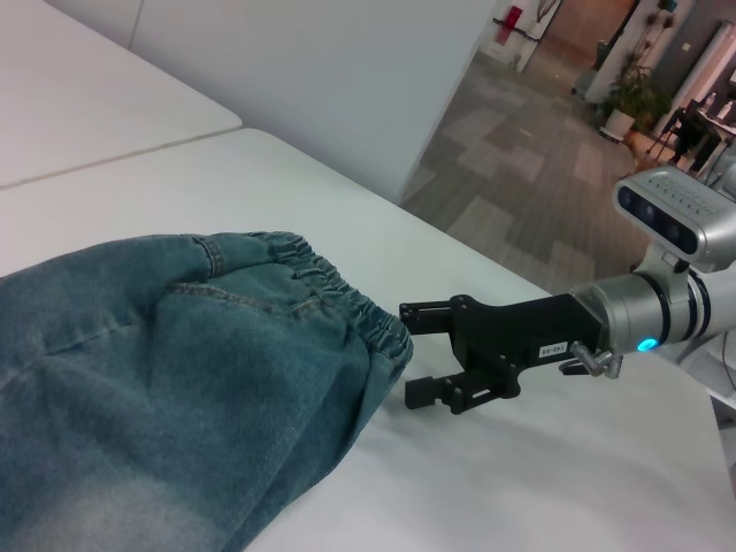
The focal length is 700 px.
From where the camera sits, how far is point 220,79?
2.780 ft

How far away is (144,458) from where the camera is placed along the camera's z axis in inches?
12.88

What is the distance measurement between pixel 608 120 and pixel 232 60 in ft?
18.169

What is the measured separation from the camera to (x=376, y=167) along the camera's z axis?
82.5cm

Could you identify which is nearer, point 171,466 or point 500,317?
point 171,466

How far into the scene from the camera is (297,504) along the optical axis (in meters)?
0.367

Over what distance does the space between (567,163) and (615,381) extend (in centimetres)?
393.4

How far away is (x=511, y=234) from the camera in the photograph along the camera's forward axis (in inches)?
112.86

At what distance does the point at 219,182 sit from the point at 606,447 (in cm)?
40.4

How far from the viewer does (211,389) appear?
1.198 feet

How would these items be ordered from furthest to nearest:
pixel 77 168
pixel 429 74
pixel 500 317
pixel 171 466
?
pixel 429 74
pixel 77 168
pixel 500 317
pixel 171 466

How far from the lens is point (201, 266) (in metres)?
0.423

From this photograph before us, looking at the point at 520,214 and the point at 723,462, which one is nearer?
the point at 723,462

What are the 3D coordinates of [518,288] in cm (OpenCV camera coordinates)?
(16.6, 0.9, 73.9)

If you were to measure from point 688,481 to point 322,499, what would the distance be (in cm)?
32.9

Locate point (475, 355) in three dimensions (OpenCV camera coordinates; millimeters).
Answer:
(72, 48, 439)

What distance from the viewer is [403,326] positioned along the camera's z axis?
459mm

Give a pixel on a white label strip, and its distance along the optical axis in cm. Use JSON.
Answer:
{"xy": [554, 347], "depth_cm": 44.1}
